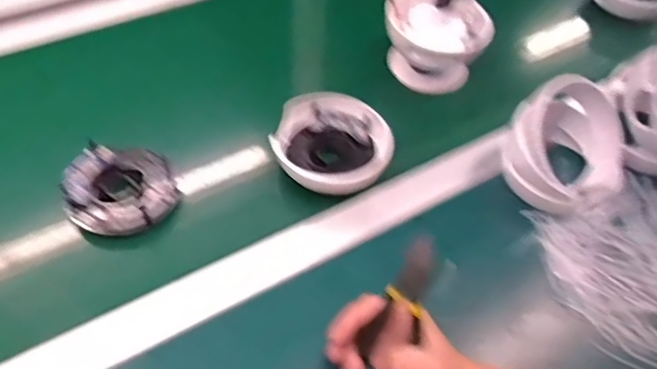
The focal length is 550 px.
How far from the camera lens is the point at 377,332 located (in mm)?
432

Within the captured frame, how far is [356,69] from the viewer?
1.087 metres

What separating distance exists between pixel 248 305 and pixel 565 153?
0.393 meters

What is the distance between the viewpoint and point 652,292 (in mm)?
508

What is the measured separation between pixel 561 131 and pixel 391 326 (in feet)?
1.074

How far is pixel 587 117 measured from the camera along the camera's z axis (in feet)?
1.935

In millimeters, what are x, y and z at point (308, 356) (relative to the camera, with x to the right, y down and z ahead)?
(-17, 143, 459)

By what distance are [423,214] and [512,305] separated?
0.383ft

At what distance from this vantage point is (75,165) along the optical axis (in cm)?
53.3

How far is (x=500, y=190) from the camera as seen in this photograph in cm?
57.1

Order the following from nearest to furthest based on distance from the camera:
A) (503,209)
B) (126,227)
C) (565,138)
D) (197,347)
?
(197,347) → (126,227) → (503,209) → (565,138)

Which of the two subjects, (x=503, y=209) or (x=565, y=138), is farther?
(x=565, y=138)

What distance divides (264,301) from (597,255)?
1.056 ft

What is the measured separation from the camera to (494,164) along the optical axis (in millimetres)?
592

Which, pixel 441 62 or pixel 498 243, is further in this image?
pixel 441 62

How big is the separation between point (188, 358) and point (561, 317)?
1.067 ft

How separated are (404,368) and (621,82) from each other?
1.462 ft

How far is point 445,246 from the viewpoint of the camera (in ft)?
1.718

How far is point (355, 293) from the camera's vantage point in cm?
48.6

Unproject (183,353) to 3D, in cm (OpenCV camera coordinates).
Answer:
(-11.6, 13.5, 43.9)

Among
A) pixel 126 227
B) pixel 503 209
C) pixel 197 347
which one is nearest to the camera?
pixel 197 347

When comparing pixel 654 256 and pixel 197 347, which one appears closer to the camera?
pixel 197 347

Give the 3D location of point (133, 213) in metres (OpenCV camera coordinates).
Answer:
(-0.178, 0.026, 0.503)
